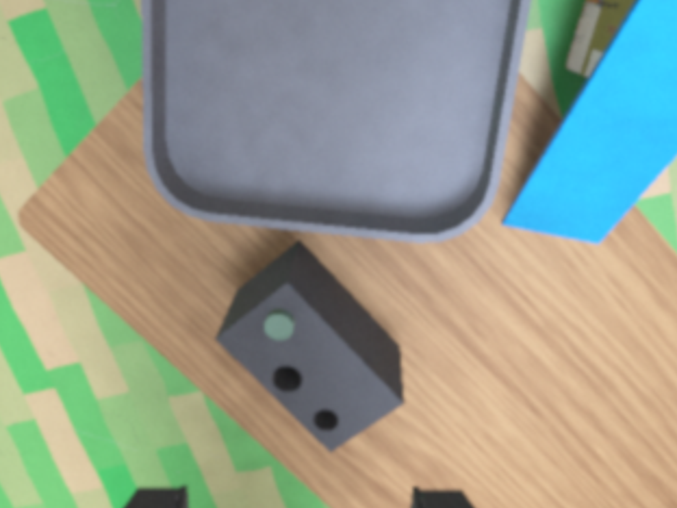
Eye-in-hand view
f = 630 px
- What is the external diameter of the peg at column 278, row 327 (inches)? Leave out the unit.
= 0.7
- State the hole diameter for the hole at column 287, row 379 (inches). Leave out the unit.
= 0.7
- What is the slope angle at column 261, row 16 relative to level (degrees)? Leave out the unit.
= 0
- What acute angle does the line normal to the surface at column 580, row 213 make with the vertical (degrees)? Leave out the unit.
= 35
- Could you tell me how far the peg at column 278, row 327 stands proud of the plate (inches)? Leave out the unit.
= 0.3
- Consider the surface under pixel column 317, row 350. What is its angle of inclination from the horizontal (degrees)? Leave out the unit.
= 0
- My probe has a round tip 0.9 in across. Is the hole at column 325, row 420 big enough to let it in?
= no
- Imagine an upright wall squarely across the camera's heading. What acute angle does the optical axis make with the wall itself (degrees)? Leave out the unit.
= 24
